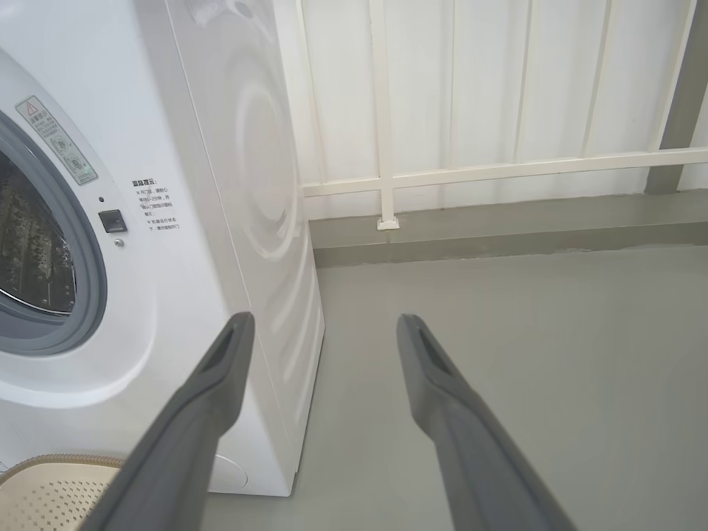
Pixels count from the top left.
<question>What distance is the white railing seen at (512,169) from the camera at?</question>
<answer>around 109.5 cm</answer>
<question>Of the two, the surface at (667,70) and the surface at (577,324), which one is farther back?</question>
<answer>the surface at (667,70)</answer>
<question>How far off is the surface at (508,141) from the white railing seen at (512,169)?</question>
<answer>around 8.2 cm</answer>
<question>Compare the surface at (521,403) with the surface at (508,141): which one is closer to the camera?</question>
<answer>the surface at (521,403)</answer>
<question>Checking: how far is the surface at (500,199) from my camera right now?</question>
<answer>around 124.9 cm</answer>
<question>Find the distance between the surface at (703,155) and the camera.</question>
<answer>around 99.7 cm</answer>
